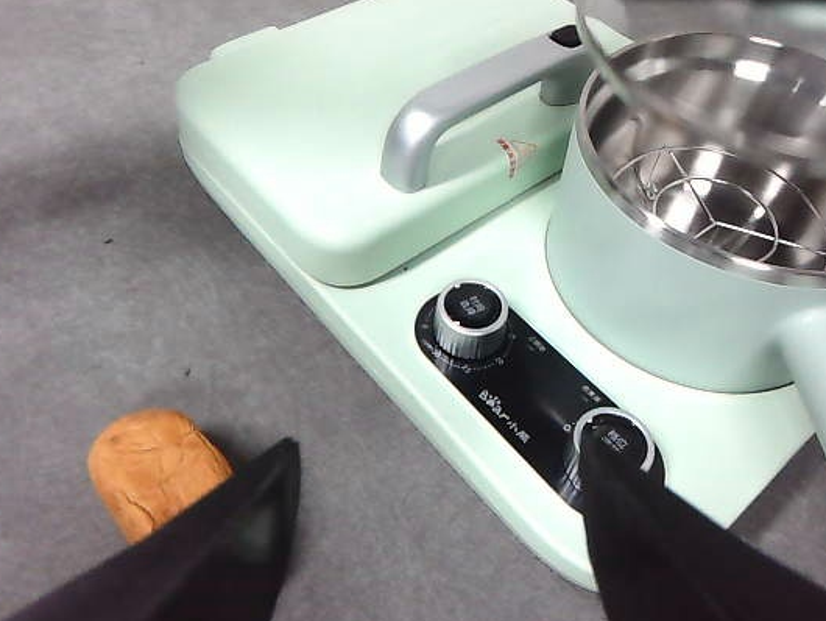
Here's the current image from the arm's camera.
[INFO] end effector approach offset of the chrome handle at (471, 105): 23.7 cm
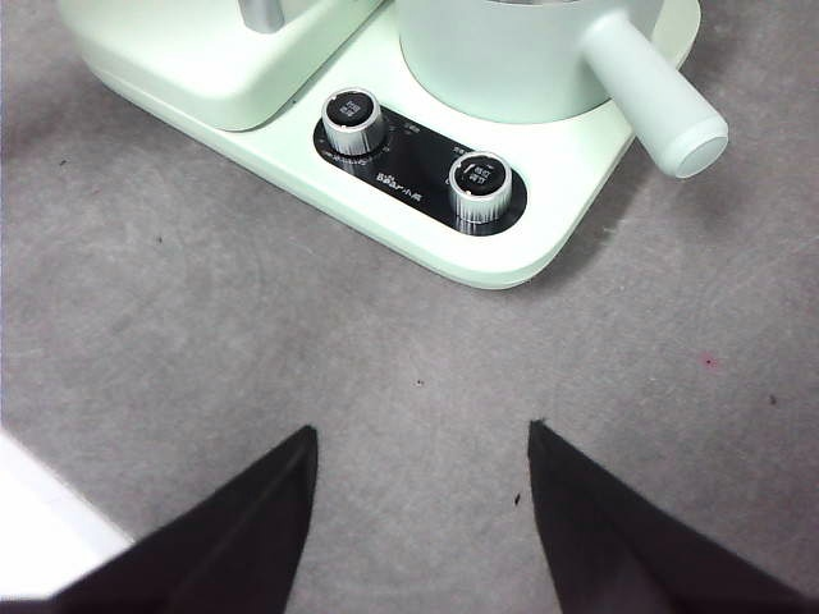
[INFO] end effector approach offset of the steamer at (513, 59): 21.6 cm
